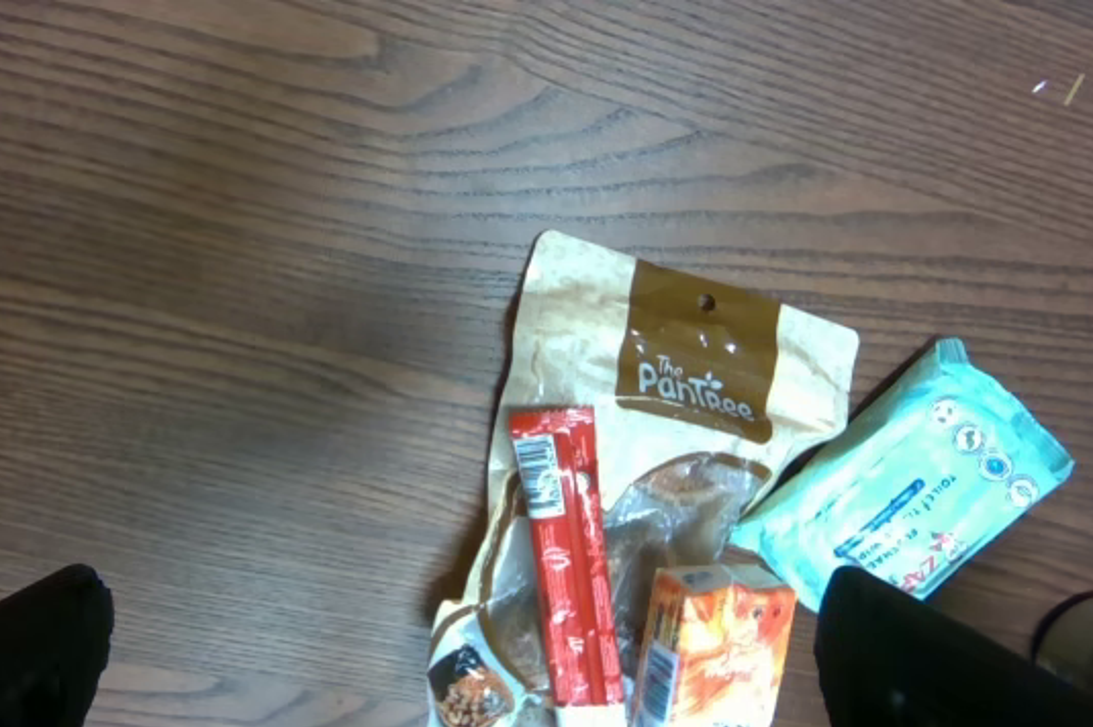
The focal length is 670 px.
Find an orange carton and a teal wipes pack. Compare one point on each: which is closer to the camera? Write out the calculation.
Orange carton: pixel (718, 634), depth ≈ 24.8 cm
Teal wipes pack: pixel (944, 460), depth ≈ 29.2 cm
Depths: 24.8 < 29.2
Closer to the camera: orange carton
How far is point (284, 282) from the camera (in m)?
0.262
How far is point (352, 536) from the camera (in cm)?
29.0
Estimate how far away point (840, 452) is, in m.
0.292
